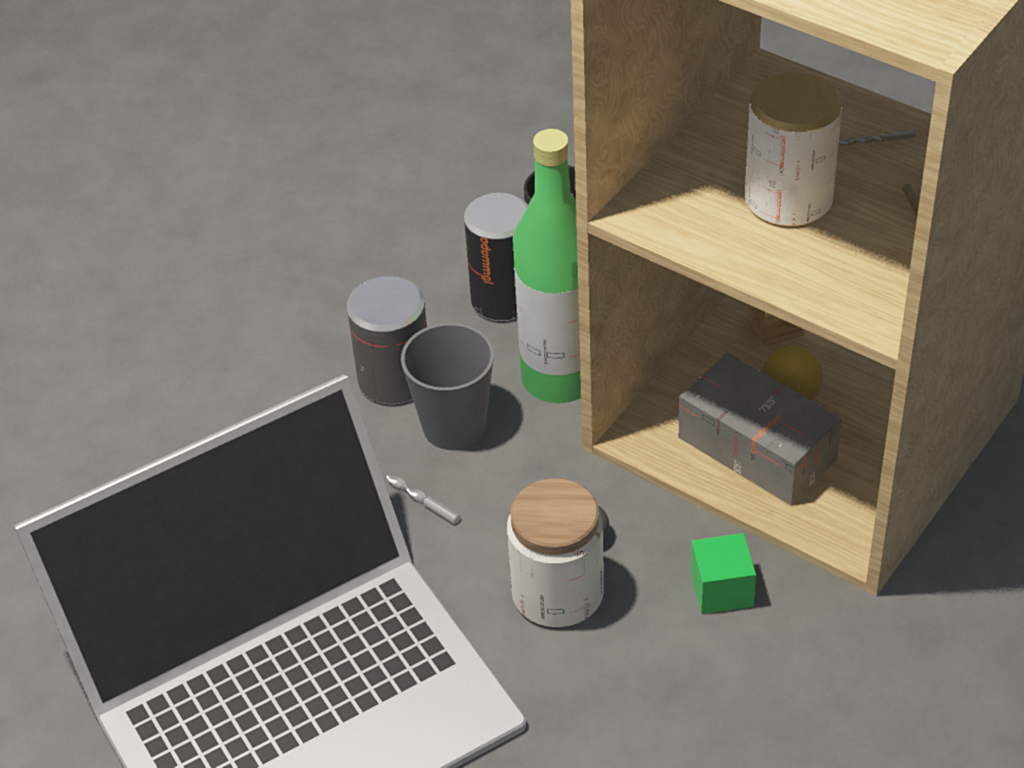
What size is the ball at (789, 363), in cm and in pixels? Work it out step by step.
Actual size ≈ 5.3 cm
Edge pixels: (772, 354), (821, 382)
Size in the image = √((821 - 772)² + (382 - 354)²) = 56 px
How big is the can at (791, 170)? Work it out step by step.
Actual size ≈ 12.7 cm
Edge pixels: (789, 225), (797, 72)
Size in the image = √((797 - 789)² + (225 - 72)²) = 153 px
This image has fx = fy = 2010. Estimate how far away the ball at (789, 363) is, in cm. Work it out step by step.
Depth = focal length · actual size / size in the image = 2010 · 5.3 / 56 = 190.2 cm
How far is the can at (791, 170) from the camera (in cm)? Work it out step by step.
Depth = focal length · actual size / size in the image = 2010 · 12.7 / 153 = 166.8 cm
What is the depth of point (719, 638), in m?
1.762
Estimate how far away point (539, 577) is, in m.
1.723
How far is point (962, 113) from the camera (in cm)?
141.2
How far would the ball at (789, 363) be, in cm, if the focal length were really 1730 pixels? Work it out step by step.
Depth = focal length · actual size / size in the image = 1730 · 5.3 / 56 = 163.7 cm
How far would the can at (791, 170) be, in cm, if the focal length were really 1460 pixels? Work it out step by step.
Depth = focal length · actual size / size in the image = 1460 · 12.7 / 153 = 121.2 cm
